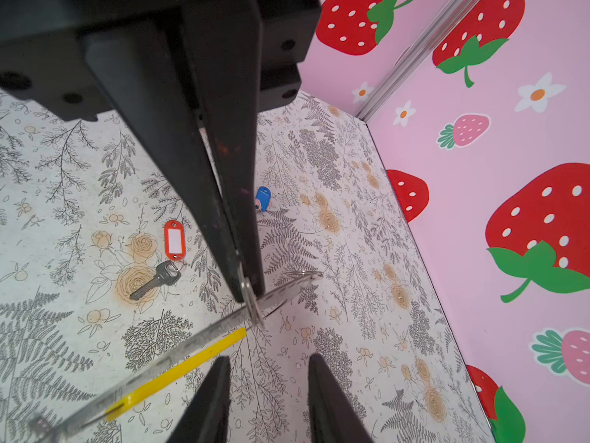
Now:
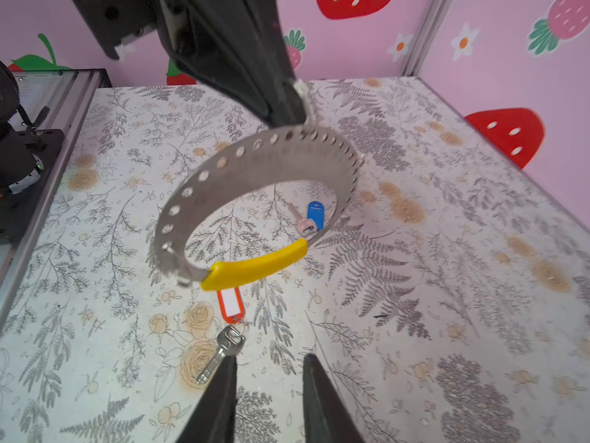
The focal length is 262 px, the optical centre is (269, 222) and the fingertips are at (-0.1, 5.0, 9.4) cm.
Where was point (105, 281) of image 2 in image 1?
[50, 183]
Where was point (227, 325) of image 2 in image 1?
[167, 260]
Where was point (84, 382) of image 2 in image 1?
[11, 268]
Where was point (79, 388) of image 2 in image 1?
[5, 273]
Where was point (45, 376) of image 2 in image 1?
out of view
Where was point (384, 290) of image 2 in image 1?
[297, 272]
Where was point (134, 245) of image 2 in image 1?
[88, 159]
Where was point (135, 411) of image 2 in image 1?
[64, 307]
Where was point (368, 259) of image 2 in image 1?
[292, 246]
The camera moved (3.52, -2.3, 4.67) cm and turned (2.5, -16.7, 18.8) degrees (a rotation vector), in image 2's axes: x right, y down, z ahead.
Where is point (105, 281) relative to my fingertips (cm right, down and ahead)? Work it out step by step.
Match in image 1: (50, 183)
Lens distortion: small
With the camera's turn undone = (50, 183) rotated by (-2.5, 16.7, -18.8) degrees = (157, 249)
Shift in x = 157 − 105 = 52 px
Pixels from centre = 157 − 269 = -112 px
Depth = (focal length × move right − pixels from centre × move ahead) ÷ shift = (262 × 3.52 − (-112) × 4.67) ÷ 52 = (922.24 − (-523.04)) ÷ 52 = 1445.28 ÷ 52 = 27.8 cm
Right of the camera ≈ -17.4 cm
Down from the camera ≈ 5.8 cm
Offset = (right, down, depth) − fingertips = (-17.4, 5.8, 27.8) − (-0.1, 5.0, 9.4) = (-17.3, 0.8, 18.4) cm
Between the fingers? no
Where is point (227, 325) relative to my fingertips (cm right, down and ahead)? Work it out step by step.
Match in image 1: (167, 260)
Lens distortion: small, but non-square pixels can throw off triangulation
Estimated depth ≈ 25.8 cm
Right of the camera ≈ -4.1 cm
Down from the camera ≈ 9.5 cm
Offset = (right, down, depth) − fingertips = (-4.1, 9.5, 25.8) − (-0.1, 5.0, 9.4) = (-4.0, 4.5, 16.4) cm
Between the fingers? no
